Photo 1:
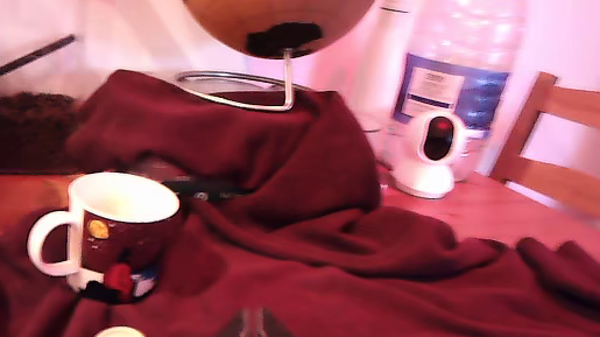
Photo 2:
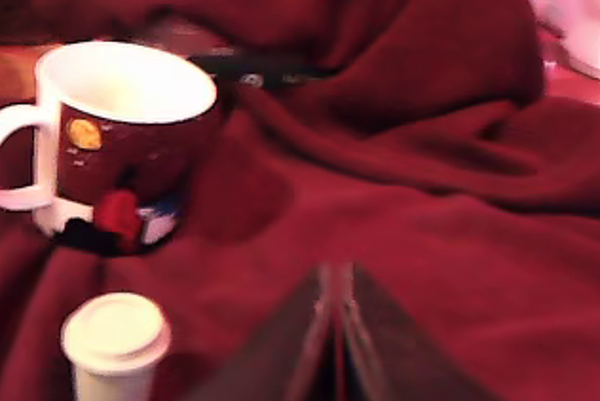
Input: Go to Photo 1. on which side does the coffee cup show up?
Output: left
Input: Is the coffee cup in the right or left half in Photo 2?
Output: left
